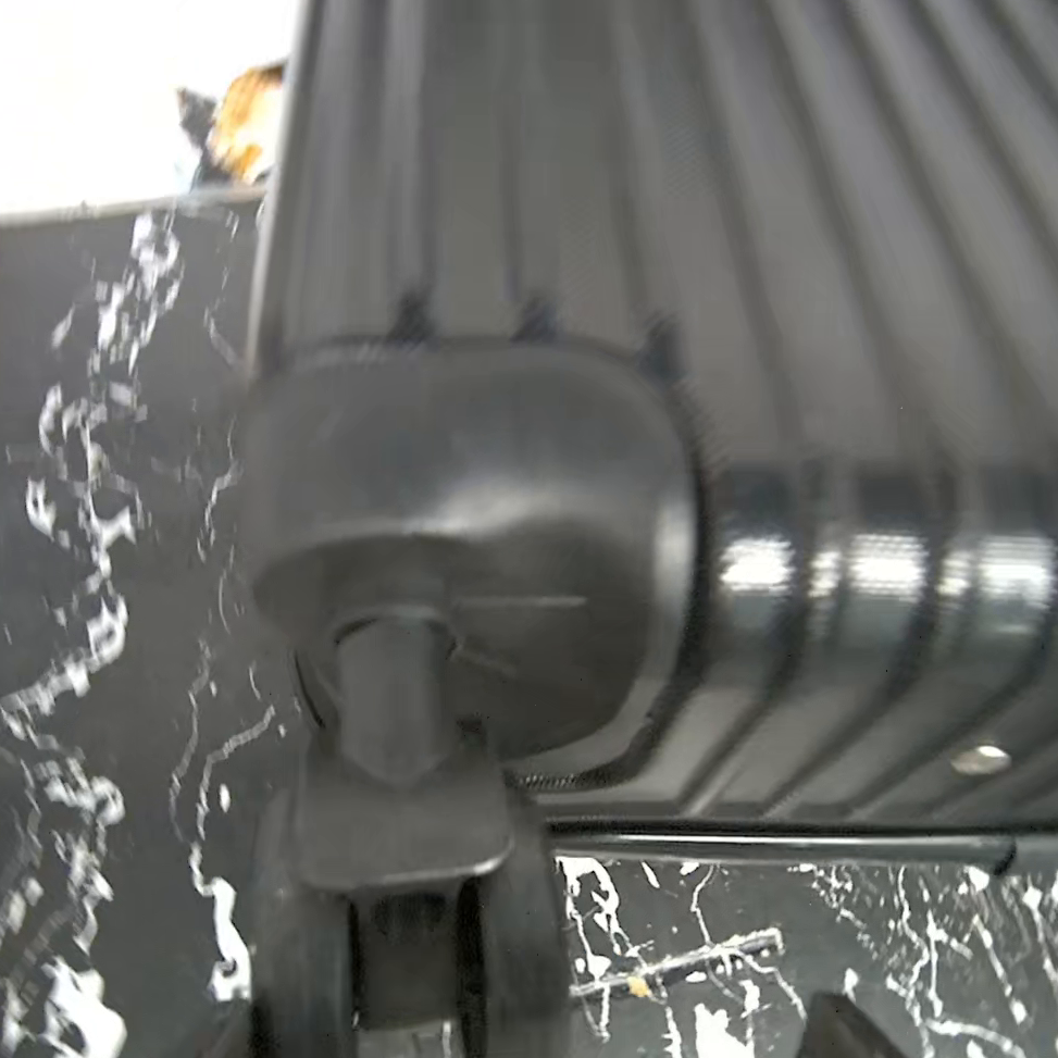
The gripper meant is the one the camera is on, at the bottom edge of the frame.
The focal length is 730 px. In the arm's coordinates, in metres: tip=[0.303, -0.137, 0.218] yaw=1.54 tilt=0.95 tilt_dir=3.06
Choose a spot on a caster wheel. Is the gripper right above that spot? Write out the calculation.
Caster wheel: at (302, 919)
Where the gripper would land: (542, 1039)
Error right in the picture ≈ -0.030 m
Error up in the picture ≈ 0.012 m
Picture right, in the arm's axes = (cos(yaw), sin(yaw)) = (cos(1.54), sin(1.54)) = (0.031, 1.000)
Picture up, in the arm's axes = (-sin(yaw), cos(yaw)) = (-1.000, 0.031)
Move = error right × picture right + error up × picture up = -0.030 × (0.031, 1.000) + 0.012 × (-1.000, 0.031) = (-0.013, -0.030) m
New position = tip + move = (0.303, -0.137) + (-0.013, -0.030) = (0.290, -0.167) m
Distance to move = √((-0.013)² + (-0.030)²) = 0.033 m
Lined up (within 0.02 m)? 0.033 ≥ 0.02, so no
